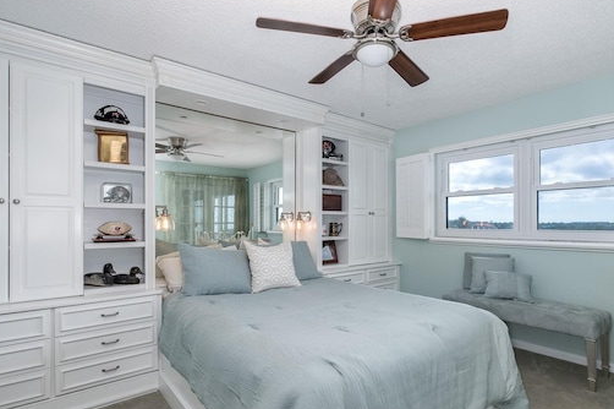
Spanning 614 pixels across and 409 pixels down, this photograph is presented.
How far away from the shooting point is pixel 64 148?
2.41m

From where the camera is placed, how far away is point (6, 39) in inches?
88.4

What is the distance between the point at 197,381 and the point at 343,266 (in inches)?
90.9

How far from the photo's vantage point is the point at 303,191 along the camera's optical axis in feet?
12.6

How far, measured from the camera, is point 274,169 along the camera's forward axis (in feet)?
13.0

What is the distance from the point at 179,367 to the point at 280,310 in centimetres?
70

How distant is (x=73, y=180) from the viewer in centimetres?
243

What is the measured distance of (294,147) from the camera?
3927 mm

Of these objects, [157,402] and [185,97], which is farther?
[185,97]

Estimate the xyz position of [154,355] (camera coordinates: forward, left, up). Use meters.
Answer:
(2.54, 1.11, -1.11)

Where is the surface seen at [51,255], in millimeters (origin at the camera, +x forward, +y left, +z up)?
(2342, 1667, -339)

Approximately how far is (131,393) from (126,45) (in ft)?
7.92

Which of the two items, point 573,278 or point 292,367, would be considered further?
point 573,278

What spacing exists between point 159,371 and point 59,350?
655 mm

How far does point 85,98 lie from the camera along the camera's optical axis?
107 inches

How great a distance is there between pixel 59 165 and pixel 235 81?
143 cm

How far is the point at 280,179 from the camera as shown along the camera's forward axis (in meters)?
3.96

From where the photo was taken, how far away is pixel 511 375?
75.6 inches

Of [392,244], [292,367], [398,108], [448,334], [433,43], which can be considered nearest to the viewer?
[292,367]

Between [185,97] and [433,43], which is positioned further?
[185,97]

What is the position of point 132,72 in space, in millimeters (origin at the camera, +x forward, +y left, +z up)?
(2686, 1281, 964)

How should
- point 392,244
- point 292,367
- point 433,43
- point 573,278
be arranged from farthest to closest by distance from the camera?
1. point 392,244
2. point 573,278
3. point 433,43
4. point 292,367

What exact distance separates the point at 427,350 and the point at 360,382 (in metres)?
0.45
